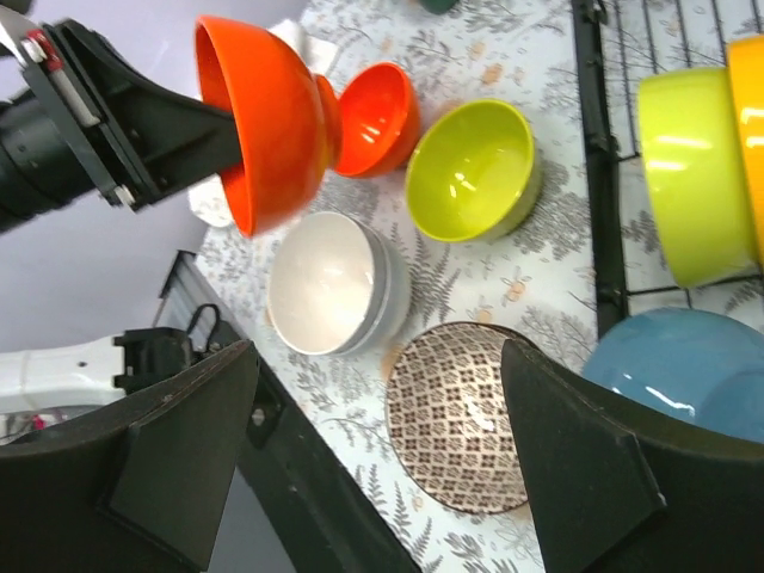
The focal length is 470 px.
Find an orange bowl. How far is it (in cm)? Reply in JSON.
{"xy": [377, 102], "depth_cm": 45.8}
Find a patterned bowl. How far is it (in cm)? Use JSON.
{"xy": [447, 406], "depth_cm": 34.1}
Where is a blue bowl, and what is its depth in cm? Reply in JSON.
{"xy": [690, 364], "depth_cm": 19.2}
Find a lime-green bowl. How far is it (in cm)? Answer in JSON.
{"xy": [473, 178], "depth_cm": 39.9}
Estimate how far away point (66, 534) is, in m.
0.063
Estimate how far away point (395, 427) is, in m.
0.317
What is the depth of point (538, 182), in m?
0.338
